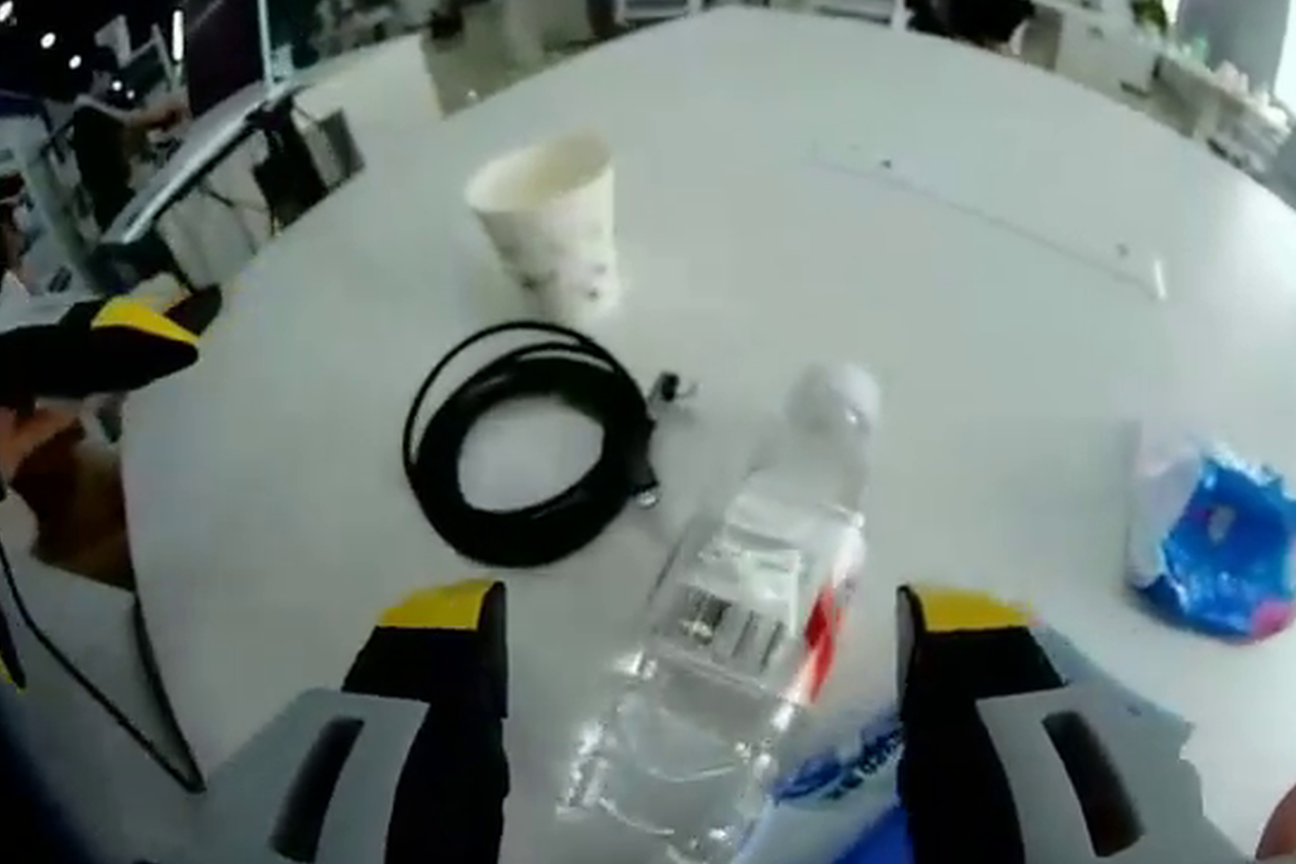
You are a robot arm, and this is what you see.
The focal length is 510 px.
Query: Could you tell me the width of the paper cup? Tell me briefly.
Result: My estimate is 55 millimeters.
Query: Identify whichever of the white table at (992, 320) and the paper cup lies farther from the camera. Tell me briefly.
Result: My answer is the white table.
